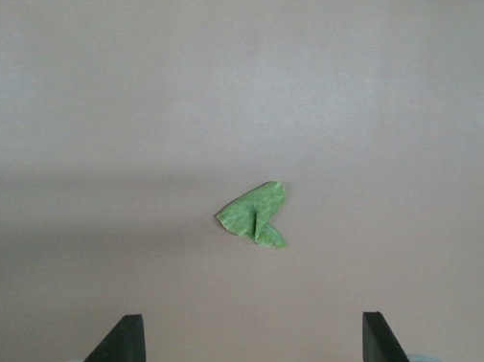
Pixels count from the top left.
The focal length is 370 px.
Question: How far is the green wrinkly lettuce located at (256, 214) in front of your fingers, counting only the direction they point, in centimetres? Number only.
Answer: 43.6

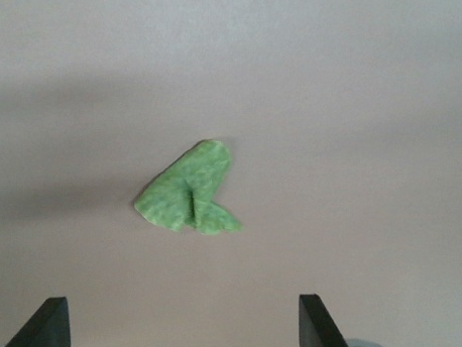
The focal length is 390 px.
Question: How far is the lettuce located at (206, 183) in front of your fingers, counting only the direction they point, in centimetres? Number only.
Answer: 25.8

